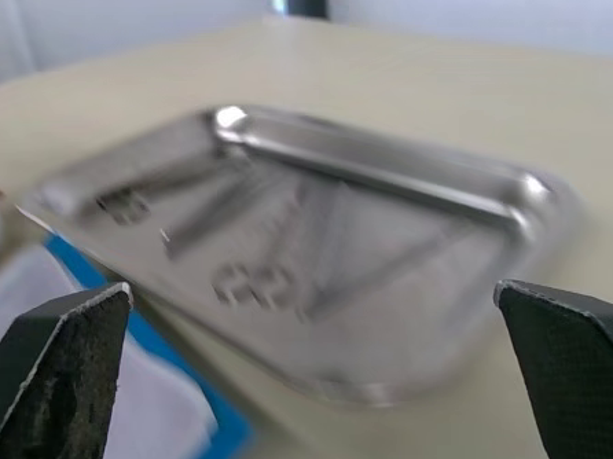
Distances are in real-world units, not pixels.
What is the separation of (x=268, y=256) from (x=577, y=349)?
226mm

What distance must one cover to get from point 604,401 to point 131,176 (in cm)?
36.6

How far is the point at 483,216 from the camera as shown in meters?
0.32

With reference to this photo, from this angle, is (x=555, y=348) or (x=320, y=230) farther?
(x=320, y=230)

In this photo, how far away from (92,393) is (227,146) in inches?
14.92

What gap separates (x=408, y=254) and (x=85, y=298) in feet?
0.75

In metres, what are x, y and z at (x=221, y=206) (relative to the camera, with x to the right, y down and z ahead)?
(-0.056, -0.015, 0.352)

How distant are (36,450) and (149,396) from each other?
0.411ft

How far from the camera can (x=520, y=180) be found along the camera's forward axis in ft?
1.02

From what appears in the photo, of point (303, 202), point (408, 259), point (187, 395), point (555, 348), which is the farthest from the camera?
point (303, 202)

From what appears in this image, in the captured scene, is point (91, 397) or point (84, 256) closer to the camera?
point (91, 397)

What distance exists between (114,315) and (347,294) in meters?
0.18

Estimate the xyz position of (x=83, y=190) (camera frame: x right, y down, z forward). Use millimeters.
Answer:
(-157, -28, 368)

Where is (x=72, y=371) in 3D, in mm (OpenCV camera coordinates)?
(-32, 19, 69)

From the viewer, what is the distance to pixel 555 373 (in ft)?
0.28

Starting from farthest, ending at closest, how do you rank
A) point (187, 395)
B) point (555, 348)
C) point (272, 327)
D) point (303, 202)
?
point (303, 202), point (272, 327), point (187, 395), point (555, 348)

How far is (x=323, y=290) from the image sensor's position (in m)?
0.27

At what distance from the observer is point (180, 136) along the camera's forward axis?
1.401 feet

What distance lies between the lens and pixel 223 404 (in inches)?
6.59

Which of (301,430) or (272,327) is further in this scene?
(272,327)

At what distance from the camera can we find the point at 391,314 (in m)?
0.25

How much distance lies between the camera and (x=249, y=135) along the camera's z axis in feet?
1.44

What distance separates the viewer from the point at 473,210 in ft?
1.06
